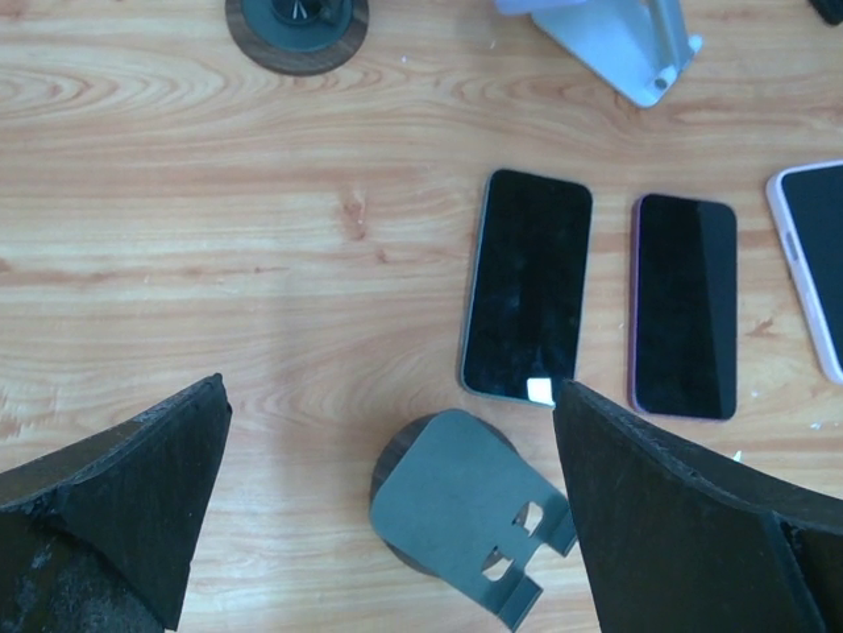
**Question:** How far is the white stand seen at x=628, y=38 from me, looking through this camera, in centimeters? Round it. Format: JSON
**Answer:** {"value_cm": 40}

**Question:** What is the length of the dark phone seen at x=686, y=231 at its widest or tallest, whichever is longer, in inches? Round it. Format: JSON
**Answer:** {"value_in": 6}

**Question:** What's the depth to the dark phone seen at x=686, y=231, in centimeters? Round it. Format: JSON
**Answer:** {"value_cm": 38}

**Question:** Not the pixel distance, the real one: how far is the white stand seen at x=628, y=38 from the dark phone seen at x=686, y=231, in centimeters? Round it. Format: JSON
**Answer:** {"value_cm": 14}

